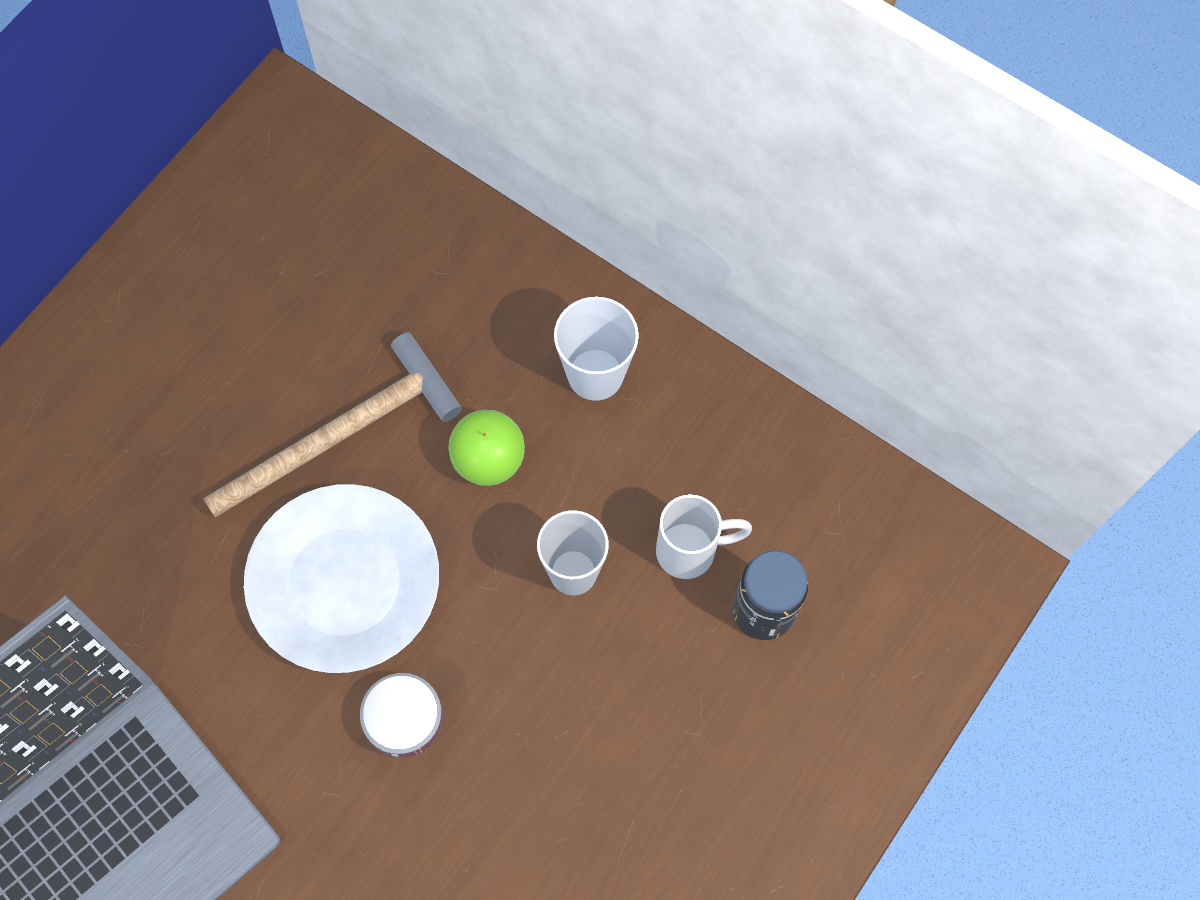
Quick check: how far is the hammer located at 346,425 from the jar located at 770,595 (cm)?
52 centimeters.

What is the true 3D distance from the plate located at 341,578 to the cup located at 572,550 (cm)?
25 centimeters.

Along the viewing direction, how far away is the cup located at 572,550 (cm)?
178 centimeters.

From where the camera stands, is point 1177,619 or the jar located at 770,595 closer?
The jar located at 770,595.

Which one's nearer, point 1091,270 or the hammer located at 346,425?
Point 1091,270.

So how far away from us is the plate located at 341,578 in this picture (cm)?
177 centimeters.

